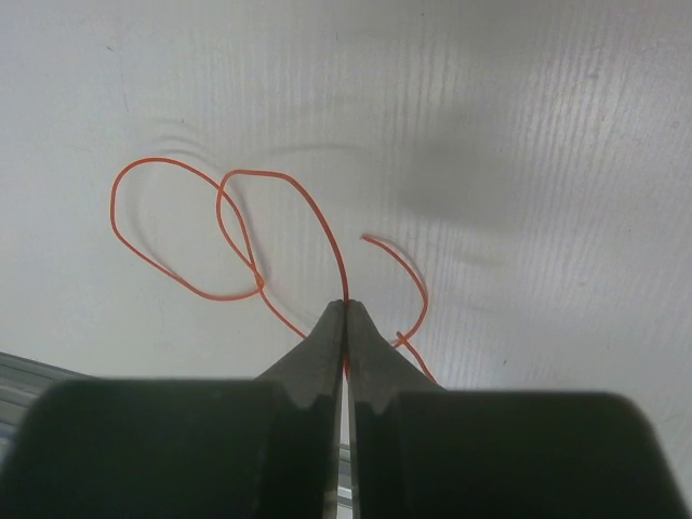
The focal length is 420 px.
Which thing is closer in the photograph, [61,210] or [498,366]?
[498,366]

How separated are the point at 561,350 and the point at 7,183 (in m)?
0.336

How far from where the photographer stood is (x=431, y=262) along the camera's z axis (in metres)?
0.204

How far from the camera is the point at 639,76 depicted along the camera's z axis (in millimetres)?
153

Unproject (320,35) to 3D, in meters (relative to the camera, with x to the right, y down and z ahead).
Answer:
(-0.011, -0.098, 0.178)

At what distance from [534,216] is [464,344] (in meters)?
0.074

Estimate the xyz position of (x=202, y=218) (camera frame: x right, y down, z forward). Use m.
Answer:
(-0.079, -0.025, 0.231)

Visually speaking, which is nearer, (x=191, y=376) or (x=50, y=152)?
(x=50, y=152)

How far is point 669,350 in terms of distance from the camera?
0.622ft

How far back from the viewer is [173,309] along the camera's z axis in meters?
0.265

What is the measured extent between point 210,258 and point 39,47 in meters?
0.139

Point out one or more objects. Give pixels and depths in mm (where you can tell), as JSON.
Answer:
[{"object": "white table", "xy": [519, 130], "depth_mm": 171}, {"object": "looped red cable", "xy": [257, 281]}]

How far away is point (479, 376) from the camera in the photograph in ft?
0.729

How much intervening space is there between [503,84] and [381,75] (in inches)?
1.96

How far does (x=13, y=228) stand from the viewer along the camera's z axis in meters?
0.276

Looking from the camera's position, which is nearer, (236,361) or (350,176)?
(350,176)

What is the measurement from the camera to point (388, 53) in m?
0.173

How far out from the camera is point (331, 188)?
20.4 cm
